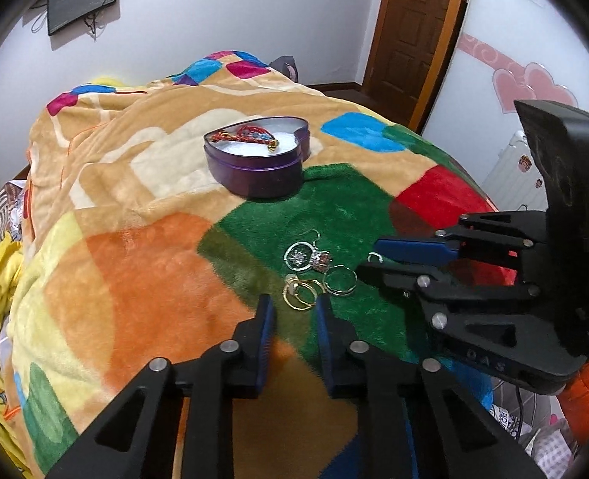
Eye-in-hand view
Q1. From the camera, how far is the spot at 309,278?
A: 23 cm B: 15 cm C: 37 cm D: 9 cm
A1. B

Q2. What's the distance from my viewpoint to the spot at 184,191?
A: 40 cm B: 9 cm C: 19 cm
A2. C

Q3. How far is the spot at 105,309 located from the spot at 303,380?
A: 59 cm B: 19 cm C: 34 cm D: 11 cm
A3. D

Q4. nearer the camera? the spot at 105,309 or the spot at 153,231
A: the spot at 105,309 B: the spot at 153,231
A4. A

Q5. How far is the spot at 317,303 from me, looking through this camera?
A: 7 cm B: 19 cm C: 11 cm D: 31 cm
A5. C

